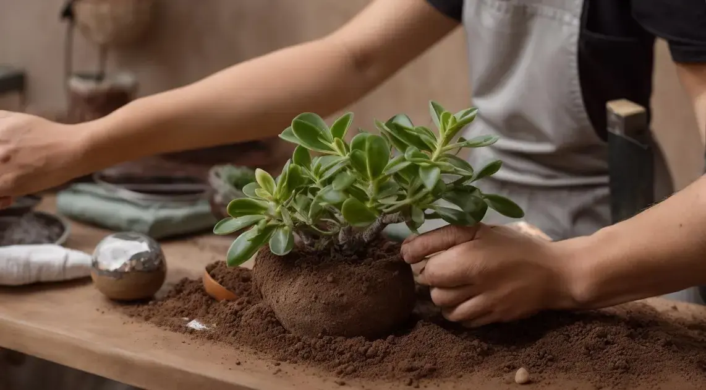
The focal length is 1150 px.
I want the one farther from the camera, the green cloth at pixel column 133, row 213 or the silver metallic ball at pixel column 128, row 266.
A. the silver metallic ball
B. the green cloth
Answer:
B.
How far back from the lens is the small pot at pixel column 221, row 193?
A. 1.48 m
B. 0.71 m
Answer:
A.
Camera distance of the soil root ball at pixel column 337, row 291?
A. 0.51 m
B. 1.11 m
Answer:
B.
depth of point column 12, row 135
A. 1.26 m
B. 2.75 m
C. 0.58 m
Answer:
A.
